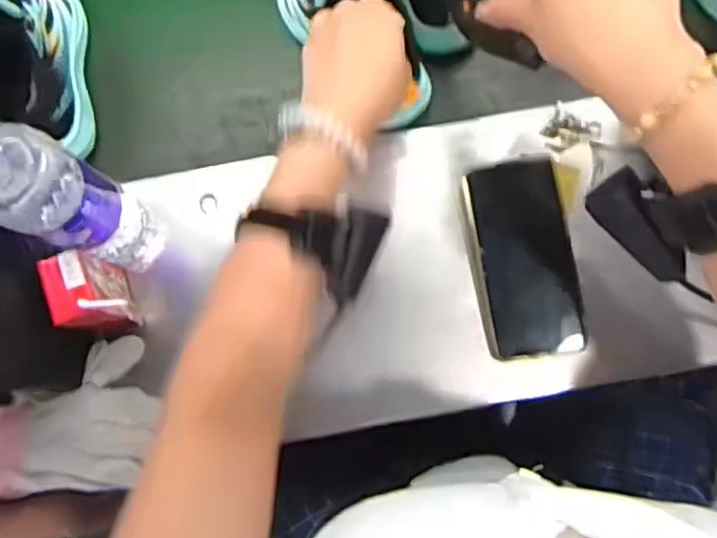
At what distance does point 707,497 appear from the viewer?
623mm

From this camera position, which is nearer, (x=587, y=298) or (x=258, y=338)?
(x=258, y=338)

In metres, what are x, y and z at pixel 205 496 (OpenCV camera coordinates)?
(-0.081, 0.120, 0.355)

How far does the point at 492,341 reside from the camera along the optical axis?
0.538 m

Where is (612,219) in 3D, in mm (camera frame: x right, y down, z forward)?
(152, -30, 403)

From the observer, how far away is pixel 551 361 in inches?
21.35

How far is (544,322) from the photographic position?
543 mm

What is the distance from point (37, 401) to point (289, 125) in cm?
30.5

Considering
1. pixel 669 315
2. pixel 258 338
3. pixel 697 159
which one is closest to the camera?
pixel 697 159

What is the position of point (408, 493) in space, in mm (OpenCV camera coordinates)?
(25, 110, 330)

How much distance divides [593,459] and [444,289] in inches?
8.68

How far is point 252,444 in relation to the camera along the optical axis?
0.383m

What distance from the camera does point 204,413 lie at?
0.369 meters

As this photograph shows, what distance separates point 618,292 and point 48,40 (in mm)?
509

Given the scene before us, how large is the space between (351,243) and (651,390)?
13.99 inches

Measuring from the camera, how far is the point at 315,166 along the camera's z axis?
1.364 feet

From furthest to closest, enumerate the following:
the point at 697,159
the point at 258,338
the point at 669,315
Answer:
1. the point at 669,315
2. the point at 258,338
3. the point at 697,159

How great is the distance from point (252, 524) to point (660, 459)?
1.389 ft

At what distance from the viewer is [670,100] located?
32.5 cm

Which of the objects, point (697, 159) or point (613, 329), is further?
point (613, 329)

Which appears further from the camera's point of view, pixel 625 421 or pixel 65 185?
pixel 625 421

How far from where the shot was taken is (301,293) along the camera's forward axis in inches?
16.15

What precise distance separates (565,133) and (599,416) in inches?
10.55
